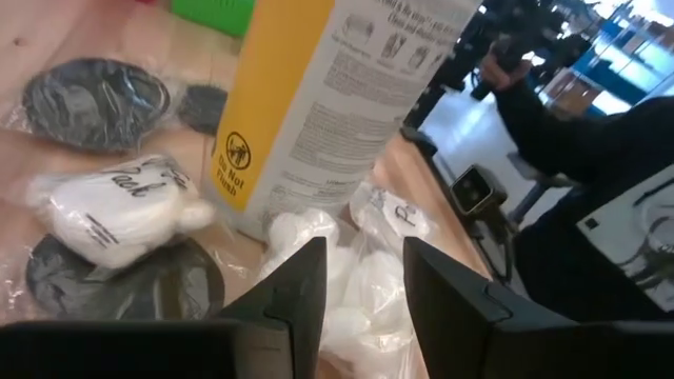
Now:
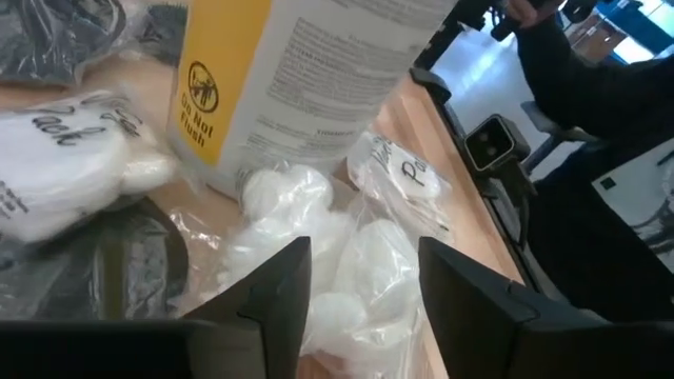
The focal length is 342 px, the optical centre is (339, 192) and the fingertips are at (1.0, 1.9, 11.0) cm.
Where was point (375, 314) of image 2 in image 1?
[377, 324]
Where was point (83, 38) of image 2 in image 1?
[140, 115]
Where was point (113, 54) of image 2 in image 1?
[160, 126]
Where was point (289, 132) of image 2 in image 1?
[305, 183]
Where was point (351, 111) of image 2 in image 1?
[352, 165]
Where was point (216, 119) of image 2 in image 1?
[247, 174]
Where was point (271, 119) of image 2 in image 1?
[291, 173]
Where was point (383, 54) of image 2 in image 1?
[375, 124]
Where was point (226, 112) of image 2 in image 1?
[256, 169]
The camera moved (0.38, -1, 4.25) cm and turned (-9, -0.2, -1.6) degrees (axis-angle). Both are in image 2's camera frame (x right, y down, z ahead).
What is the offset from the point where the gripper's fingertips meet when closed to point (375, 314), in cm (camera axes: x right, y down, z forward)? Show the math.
Same point in image 1: (377, 324)
Lens distortion: small
With the camera's turn undone = (377, 324) rotated by (9, 0.2, 1.6) degrees = (374, 266)
Parallax in y = 266 − 314 = -48 px
Pixels from centre = 266 − 192 = 74 px
Depth = (focal length × move down − pixels from centre × move ahead) ÷ parallax = (342 × (-1) − 74 × 4.25) ÷ (-48) = (-342 − 314.5) ÷ (-48) = -656.5 ÷ (-48) = 13.7 cm
Right of the camera = (x − centre x) × depth ÷ focal length = (375 − 339) × 13.7 ÷ 342 = 1.4 cm
Down from the camera = (y − centre y) × depth ÷ focal length = (314 − 192) × 13.7 ÷ 342 = 4.9 cm
From the fingertips = (right, down, depth) − fingertips = (1.4, 4.9, 13.7) − (1.0, 1.9, 11.0) = (0.4, 3.0, 2.7) cm
Is that point where the fingertips would close? no
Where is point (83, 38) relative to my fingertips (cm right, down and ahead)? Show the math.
Same point in image 1: (140, 115)
Lens distortion: small
With the camera's turn undone = (140, 115) rotated by (9, 0.2, 1.6) degrees = (135, 50)
Parallax in x = 135 − 83 = 52 px
Pixels from centre = 135 − 339 = -204 px
Depth = (focal length × move right − pixels from centre × move ahead) ÷ parallax = (342 × 0.38 − (-204) × 4.25) ÷ 52 = (129.96 − (-867)) ÷ 52 = 996.96 ÷ 52 = 19.2 cm
Right of the camera ≈ -14.5 cm
Down from the camera ≈ -8.8 cm
From the fingertips = (right, down, depth) − fingertips = (-14.5, -8.8, 19.2) − (1.0, 1.9, 11.0) = (-15.5, -10.7, 8.2) cm
Is that point where the fingertips would close? no
